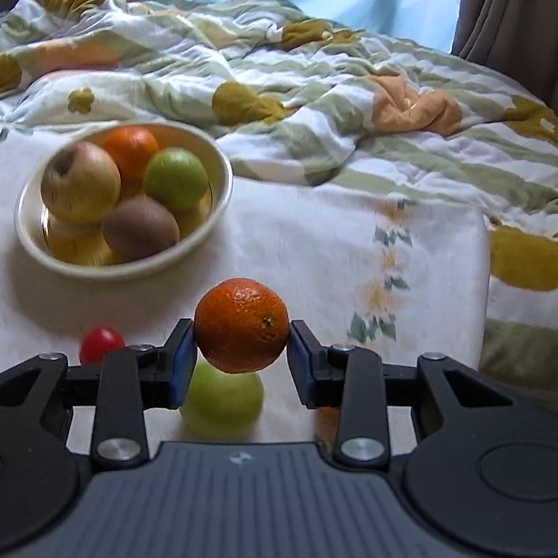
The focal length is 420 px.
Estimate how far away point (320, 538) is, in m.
0.039
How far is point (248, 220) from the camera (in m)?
0.357
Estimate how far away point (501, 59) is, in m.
1.024
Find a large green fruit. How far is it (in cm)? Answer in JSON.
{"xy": [222, 403], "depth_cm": 21.0}
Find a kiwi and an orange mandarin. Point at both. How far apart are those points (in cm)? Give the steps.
Kiwi: pixel (141, 221), depth ≈ 29.8 cm
Orange mandarin: pixel (242, 326), depth ≈ 12.4 cm
Offset across the image ≈ 8.1 cm
Depth offset = 29.8 − 12.4 = 17.4 cm
Straight-line distance = √(offset across the image² + depth offset²) = √(8.1² + 17.4²) = 19.2 cm
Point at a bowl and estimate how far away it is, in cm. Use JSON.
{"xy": [222, 169], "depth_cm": 35.4}
